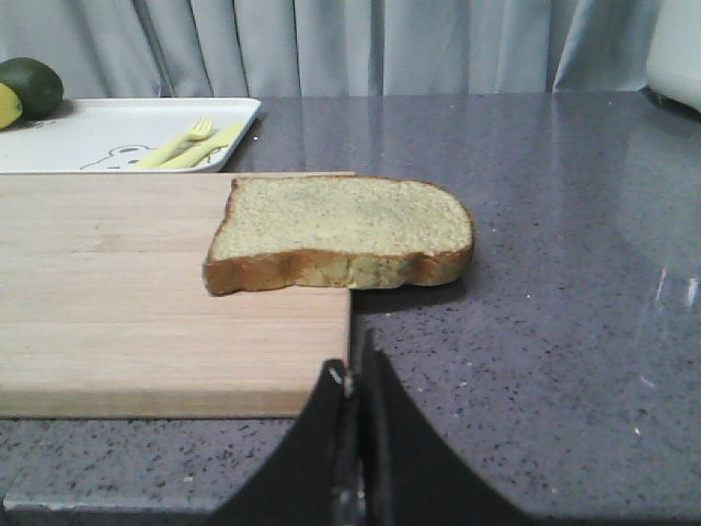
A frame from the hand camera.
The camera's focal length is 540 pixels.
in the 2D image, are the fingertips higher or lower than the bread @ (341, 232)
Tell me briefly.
In the 2D image, the fingertips appear lower than the bread @ (341, 232).
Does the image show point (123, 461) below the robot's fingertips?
Yes.
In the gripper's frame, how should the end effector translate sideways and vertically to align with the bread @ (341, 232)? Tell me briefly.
Move 0.7 cm to the left and 2.0 cm down.
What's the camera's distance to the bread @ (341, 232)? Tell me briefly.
28.4 cm, roughly.
